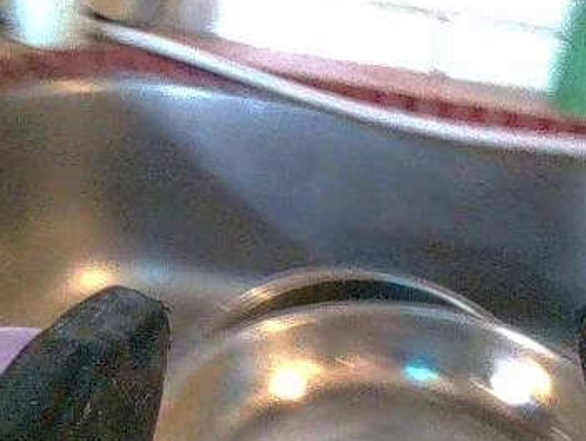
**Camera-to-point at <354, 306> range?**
30.4 cm

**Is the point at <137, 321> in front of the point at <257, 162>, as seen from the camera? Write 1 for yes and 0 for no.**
1

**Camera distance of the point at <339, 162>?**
39.1 cm

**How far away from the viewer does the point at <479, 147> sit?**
36.8 cm

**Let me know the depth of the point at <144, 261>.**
42.5 cm

